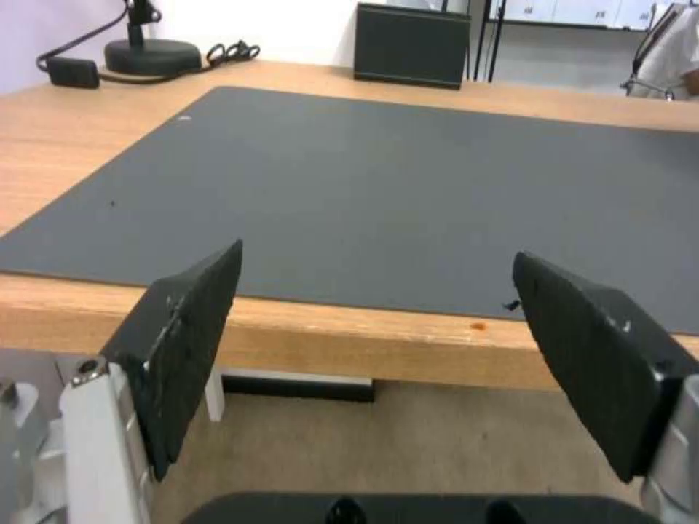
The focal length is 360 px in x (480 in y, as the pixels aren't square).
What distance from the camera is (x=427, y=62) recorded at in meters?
0.654

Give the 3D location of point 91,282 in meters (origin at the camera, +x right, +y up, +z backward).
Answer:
(-0.156, -0.008, -0.212)

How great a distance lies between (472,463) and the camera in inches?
39.99

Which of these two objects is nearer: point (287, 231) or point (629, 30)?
point (287, 231)

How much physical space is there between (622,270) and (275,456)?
3.087ft

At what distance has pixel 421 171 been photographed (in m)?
0.361

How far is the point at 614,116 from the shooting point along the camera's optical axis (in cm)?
60.6

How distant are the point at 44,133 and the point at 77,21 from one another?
51.7cm

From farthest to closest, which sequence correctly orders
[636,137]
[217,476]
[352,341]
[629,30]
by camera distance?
[629,30]
[217,476]
[636,137]
[352,341]

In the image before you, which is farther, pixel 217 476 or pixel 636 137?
pixel 217 476

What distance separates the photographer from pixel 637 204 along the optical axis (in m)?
0.336

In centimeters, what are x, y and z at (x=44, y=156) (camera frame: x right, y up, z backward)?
(-28.0, 7.4, -32.1)

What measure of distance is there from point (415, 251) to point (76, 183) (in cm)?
27.9

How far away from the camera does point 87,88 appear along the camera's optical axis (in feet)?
1.615

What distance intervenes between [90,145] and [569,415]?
1335mm

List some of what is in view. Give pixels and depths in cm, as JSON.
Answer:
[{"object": "grey mat", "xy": [407, 191], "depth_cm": 32.5}]

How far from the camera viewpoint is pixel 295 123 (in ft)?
1.441

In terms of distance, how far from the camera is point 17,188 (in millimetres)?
276
